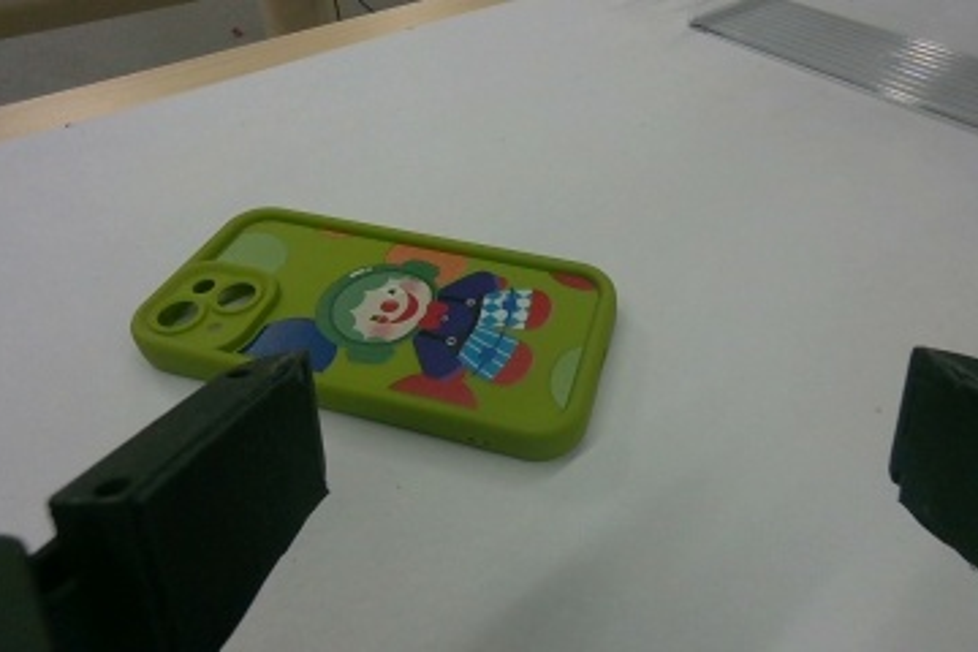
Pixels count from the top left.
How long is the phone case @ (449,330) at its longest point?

Roughly 15.1 centimetres

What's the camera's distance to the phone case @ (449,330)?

Roughly 19.4 centimetres

